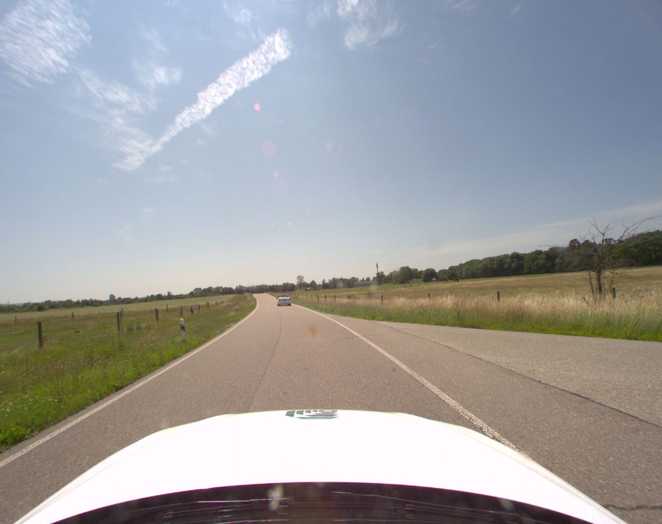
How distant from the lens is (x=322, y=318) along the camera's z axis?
18.9m

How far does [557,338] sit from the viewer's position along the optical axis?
9.03 metres

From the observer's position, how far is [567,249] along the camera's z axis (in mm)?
13224

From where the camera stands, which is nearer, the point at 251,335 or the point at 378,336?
the point at 378,336

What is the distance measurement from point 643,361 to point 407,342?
15.5 ft

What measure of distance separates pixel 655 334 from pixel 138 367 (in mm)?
12839

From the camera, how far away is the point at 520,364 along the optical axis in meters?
6.49

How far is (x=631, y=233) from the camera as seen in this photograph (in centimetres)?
1151

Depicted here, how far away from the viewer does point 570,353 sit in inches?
286

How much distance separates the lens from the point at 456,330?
11.6 m

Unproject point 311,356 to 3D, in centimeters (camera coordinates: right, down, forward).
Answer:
(-49, 225, 745)

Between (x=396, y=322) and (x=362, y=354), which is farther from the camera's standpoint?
(x=396, y=322)

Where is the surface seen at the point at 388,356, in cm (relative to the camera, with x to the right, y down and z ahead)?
(127, 213, 717)

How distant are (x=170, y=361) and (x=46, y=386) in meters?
2.89

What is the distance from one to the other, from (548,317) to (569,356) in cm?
438

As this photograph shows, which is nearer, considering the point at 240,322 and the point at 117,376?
the point at 117,376

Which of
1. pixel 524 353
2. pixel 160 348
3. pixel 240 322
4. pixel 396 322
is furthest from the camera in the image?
pixel 240 322

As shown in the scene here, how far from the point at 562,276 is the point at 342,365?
10.8 metres

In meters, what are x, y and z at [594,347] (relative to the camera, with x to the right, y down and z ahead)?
(6.05, 1.98, 7.70)

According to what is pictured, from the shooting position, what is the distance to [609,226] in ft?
40.3

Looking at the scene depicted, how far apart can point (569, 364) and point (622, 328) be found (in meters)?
4.48

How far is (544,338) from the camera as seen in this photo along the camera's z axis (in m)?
9.20

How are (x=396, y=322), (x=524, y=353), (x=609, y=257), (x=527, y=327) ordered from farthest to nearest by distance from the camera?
(x=396, y=322) > (x=609, y=257) > (x=527, y=327) > (x=524, y=353)
